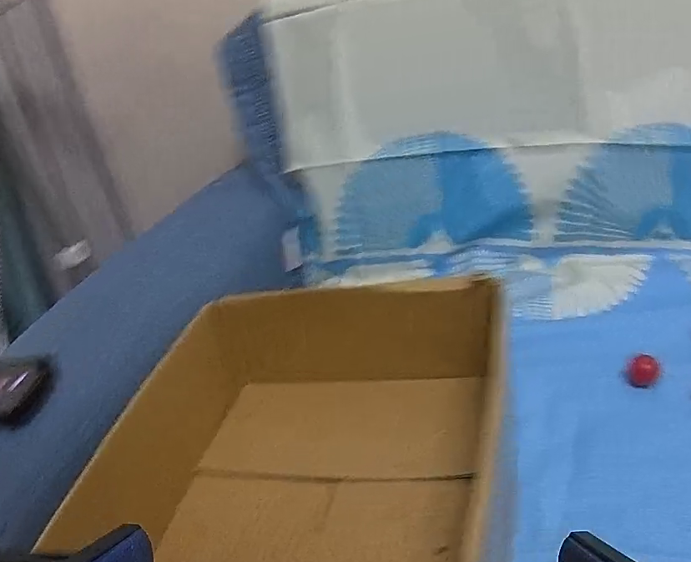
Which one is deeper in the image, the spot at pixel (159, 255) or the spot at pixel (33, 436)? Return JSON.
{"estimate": "spot at pixel (159, 255)"}
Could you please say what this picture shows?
An open, empty cardboard box sits beside a blue armrest on a blue and white patterned cover, with a small round red object to its right.
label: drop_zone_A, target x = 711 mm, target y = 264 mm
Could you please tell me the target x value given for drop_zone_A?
The target x value for drop_zone_A is 711 mm.
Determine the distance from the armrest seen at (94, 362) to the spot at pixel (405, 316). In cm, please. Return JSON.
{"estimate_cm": 28.6}
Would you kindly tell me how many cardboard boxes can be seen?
Just one
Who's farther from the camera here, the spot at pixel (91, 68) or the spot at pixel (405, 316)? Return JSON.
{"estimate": "spot at pixel (91, 68)"}
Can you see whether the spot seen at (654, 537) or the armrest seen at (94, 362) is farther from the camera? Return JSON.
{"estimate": "armrest"}
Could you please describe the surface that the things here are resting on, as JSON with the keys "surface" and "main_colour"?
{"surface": "sofa covered with a patterned cloth", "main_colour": "blue"}
